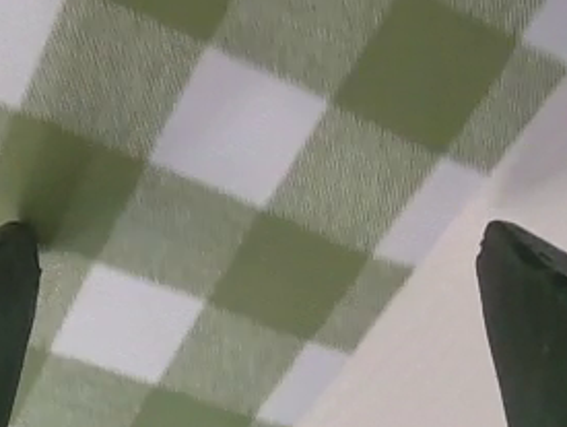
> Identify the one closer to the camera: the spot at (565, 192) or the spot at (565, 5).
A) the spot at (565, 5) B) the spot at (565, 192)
A) the spot at (565, 5)
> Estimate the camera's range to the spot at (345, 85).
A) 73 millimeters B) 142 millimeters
B) 142 millimeters
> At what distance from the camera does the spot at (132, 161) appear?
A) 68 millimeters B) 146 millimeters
B) 146 millimeters
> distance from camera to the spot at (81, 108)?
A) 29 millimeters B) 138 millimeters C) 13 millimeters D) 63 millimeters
B) 138 millimeters
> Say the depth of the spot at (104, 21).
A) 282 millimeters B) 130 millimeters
B) 130 millimeters
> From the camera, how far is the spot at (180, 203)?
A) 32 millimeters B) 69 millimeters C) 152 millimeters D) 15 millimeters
C) 152 millimeters
